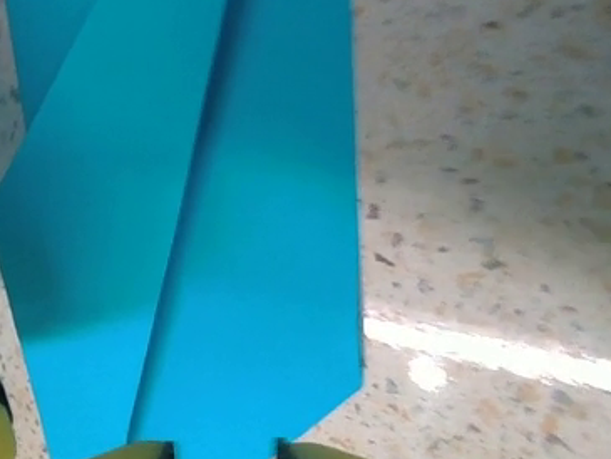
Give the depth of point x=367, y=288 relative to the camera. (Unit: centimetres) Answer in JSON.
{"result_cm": 14.0}

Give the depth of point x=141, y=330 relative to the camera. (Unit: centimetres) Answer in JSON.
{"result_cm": 16.4}

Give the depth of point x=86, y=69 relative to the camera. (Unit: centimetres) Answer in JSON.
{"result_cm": 14.0}

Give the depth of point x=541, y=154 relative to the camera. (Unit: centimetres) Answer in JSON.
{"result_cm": 11.8}

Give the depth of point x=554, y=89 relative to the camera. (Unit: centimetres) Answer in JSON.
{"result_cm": 11.4}

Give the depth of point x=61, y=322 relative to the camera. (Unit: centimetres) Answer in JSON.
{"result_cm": 16.8}

